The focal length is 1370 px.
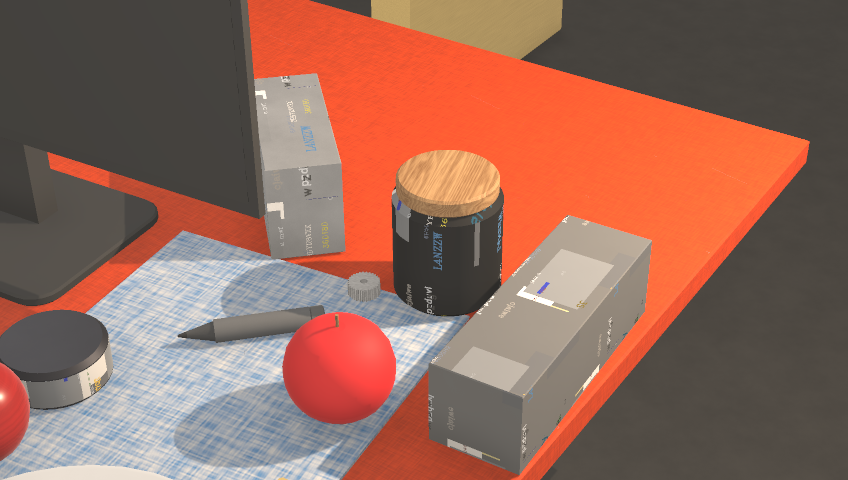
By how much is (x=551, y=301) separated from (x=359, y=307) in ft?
0.60

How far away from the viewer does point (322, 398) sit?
0.96 meters

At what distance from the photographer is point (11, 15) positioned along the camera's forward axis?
1.08 metres

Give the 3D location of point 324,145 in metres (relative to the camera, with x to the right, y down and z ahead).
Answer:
(-0.084, -0.080, 1.160)

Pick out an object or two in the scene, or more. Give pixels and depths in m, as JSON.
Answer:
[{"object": "box", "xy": [299, 168], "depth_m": 1.132}]

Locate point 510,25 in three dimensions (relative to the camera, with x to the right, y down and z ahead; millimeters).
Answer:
(179, -445, 2847)

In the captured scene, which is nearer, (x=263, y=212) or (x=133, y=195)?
(x=263, y=212)

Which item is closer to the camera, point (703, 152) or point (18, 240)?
point (18, 240)

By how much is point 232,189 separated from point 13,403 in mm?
230

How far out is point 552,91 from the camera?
1435 millimetres

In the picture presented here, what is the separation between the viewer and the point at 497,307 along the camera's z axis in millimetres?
1005

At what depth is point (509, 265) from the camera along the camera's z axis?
1173 mm

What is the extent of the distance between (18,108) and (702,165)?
62.6 centimetres

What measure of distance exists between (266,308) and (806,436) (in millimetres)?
1091

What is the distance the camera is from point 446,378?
0.95m

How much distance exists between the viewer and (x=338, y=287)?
114.4 centimetres

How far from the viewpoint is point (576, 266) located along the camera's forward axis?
3.436ft

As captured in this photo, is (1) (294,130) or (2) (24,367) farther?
(1) (294,130)
